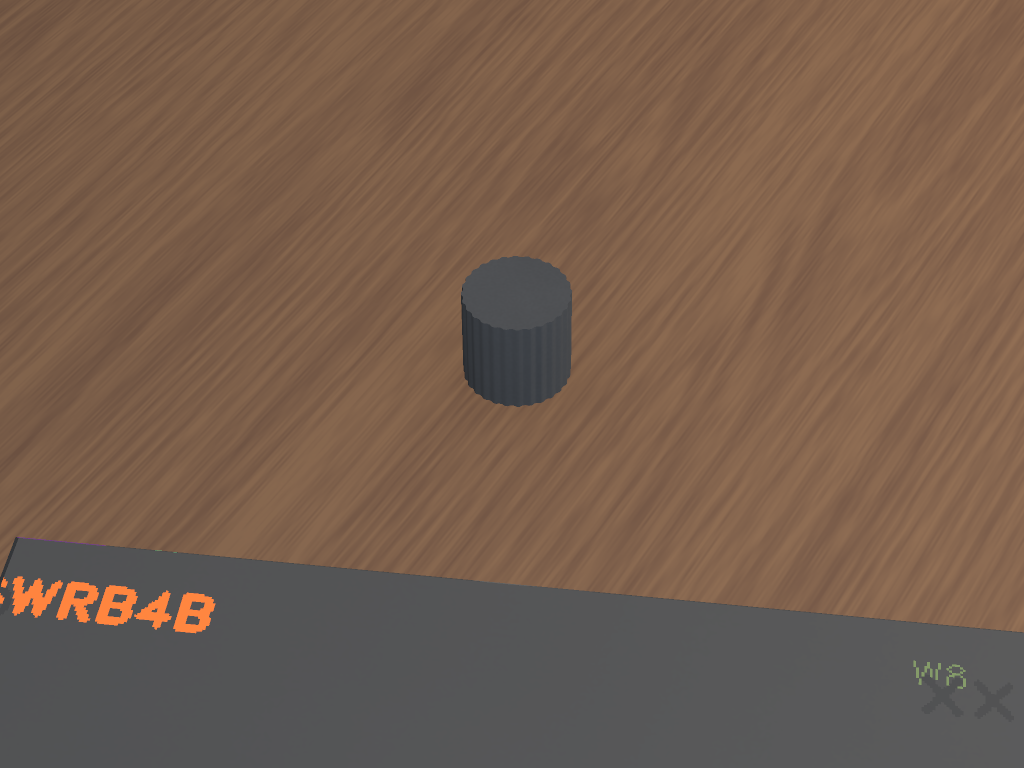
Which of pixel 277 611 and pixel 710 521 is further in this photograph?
pixel 710 521

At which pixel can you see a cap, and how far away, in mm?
(516, 330), 536 mm

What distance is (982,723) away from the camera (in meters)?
0.284

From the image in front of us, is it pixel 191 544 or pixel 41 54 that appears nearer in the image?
pixel 191 544

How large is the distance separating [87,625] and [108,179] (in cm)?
33.6

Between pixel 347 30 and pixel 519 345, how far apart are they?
0.163m

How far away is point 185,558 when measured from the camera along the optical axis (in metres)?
0.304

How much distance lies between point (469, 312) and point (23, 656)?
10.19 inches

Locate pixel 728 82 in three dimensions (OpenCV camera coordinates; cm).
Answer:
(6.1, -8.5, 64.5)

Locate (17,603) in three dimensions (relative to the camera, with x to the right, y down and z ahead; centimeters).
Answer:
(-6.4, 2.9, 29.9)

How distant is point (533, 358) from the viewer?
544mm

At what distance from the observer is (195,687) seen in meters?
0.289

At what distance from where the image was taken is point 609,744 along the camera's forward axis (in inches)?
11.10

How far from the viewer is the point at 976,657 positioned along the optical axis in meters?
0.291

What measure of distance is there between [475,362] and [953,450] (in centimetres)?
11.5

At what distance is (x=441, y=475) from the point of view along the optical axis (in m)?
0.538

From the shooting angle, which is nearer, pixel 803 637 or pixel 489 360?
pixel 803 637

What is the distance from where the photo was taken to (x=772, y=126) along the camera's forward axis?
2.069ft
